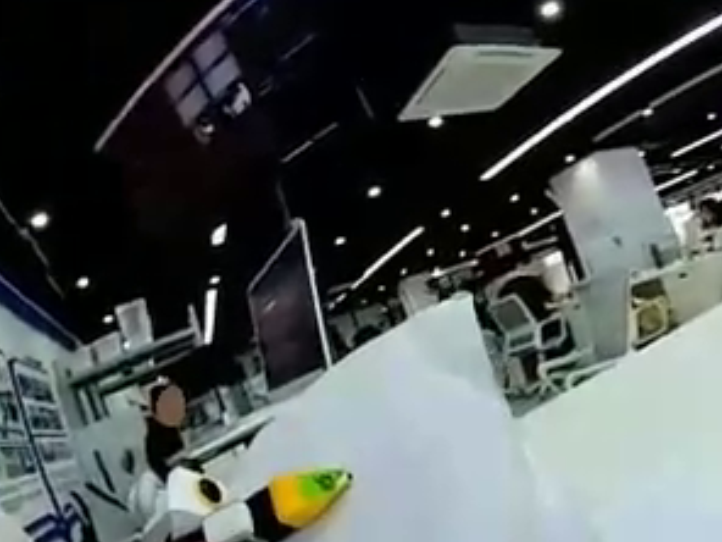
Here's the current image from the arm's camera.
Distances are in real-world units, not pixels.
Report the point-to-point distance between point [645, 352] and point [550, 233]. 4.40m
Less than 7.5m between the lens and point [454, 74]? yep
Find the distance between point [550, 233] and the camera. 4.87m
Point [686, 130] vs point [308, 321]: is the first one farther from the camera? yep
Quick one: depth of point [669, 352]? 0.66m
